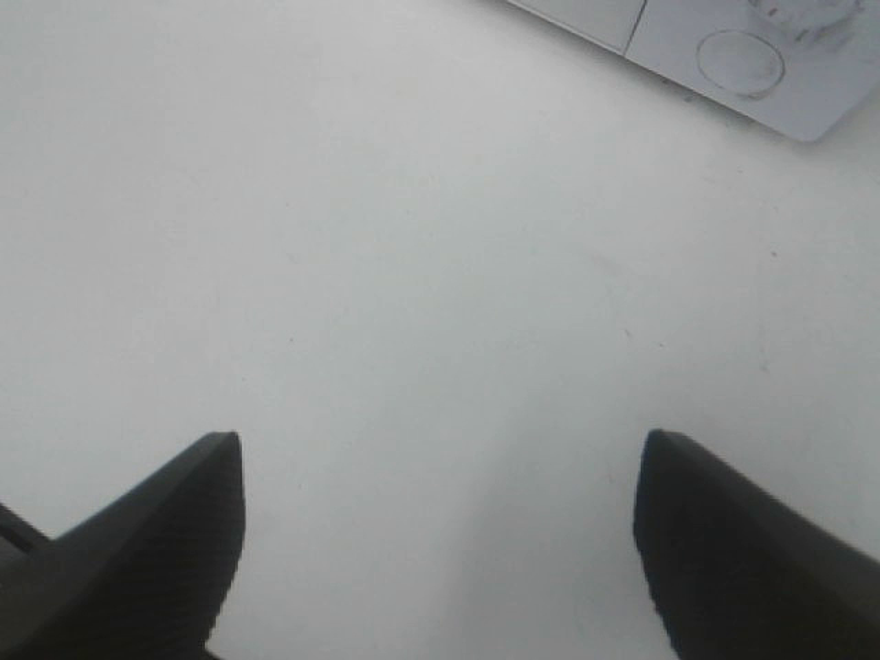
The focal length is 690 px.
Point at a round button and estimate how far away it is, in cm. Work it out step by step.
Position in the image: (740, 61)
Endpoints: (700, 43), (777, 82)
Apparent size = sqrt((777 - 700)^2 + (82 - 43)^2) = 86 px
Physical size: about 3.6 cm
Distance = focal length * physical size / apparent size = 690 * 3.6 / 86 = 28.9 cm
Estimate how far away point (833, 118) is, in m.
0.293
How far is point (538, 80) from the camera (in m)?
0.346
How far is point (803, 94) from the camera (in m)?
0.289
